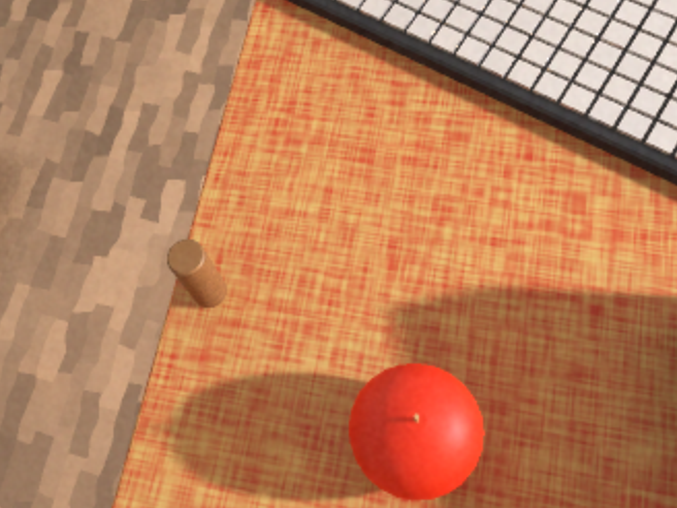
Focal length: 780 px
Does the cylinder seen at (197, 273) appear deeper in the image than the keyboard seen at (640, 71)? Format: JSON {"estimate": false}
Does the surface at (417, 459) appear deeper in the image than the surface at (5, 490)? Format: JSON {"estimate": false}
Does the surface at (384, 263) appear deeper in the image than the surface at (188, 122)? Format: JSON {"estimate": false}
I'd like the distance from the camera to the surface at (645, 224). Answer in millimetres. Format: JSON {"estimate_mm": 491}
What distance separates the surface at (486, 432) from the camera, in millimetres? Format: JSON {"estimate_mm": 452}
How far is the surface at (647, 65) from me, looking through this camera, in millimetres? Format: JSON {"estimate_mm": 512}
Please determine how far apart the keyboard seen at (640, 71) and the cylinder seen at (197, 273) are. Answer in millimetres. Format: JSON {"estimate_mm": 311}
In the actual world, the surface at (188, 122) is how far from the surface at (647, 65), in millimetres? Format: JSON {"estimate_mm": 1118}
